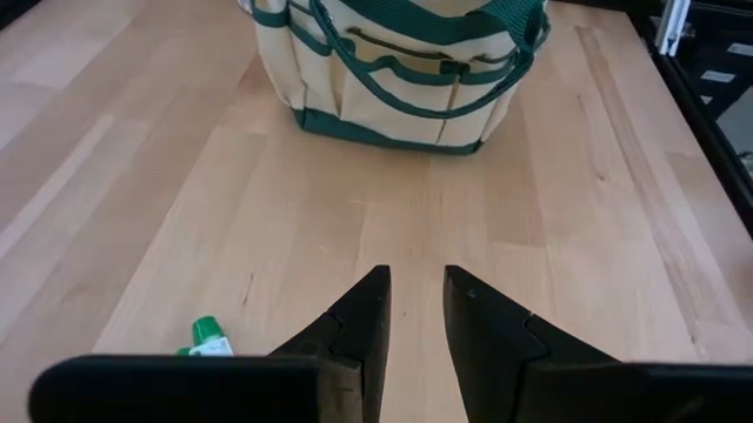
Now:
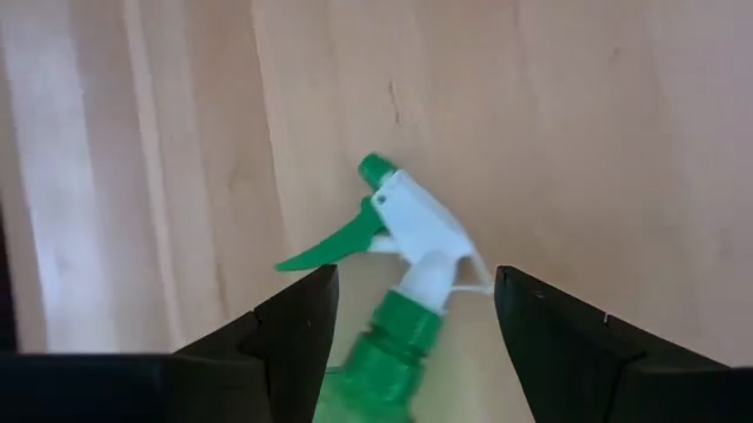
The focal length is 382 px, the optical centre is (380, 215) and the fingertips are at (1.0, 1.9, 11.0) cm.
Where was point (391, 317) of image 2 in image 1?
out of view
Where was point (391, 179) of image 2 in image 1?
[215, 341]
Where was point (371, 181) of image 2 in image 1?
[197, 337]
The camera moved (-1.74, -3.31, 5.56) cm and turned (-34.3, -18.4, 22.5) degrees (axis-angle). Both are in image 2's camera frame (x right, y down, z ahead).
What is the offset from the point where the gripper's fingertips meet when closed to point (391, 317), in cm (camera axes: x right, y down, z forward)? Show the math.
Same point in image 1: out of view, so can't triangulate
Estimated depth ≈ 15.6 cm
Right of the camera = (x - centre x) · depth / focal length = (391 - 380) · 15.6 / 382 = 0.4 cm
Down from the camera = (y - centre y) · depth / focal length = (317 - 215) · 15.6 / 382 = 4.2 cm
From the fingertips = (right, down, depth) - fingertips = (0.4, 4.2, 15.6) - (1.0, 1.9, 11.0) = (-0.6, 2.3, 4.6) cm
Between the fingers? no
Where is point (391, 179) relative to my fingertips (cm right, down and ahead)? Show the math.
Same point in image 1: (215, 341)
Lens distortion: small
With the camera's turn undone = (215, 341) rotated by (34.3, 18.4, -22.5) degrees = (361, 134)
Shift in y = 134 - 179 = -45 px
Pixels from centre = 134 - 215 = -81 px
Depth = (focal length · move down - pixels from centre · move ahead) / shift = (382 · (-3.31) - (-81) · 5.56) / (-45) = (-1264.42 - (-450.36)) / (-45) = -814.06 / (-45) = 18.1 cm
Right of the camera = (x - centre x) · depth / focal length = (391 - 380) · 18.1 / 382 = 0.5 cm
Down from the camera = (y - centre y) · depth / focal length = (179 - 215) · 18.1 / 382 = -1.7 cm
From the fingertips = (right, down, depth) - fingertips = (0.5, -1.7, 18.1) - (1.0, 1.9, 11.0) = (-0.5, -3.6, 7.1) cm
Between the fingers? no
